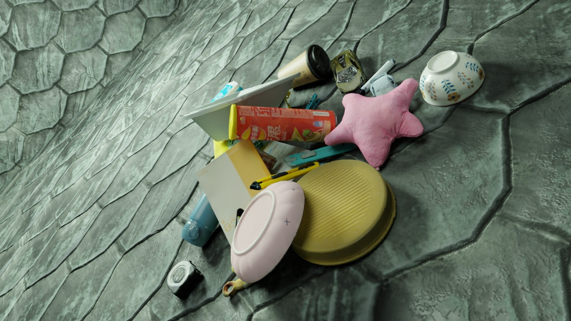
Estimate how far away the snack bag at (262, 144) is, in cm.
102.7
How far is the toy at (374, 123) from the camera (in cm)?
76.9
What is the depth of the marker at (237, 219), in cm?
79.3
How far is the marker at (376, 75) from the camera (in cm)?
91.4
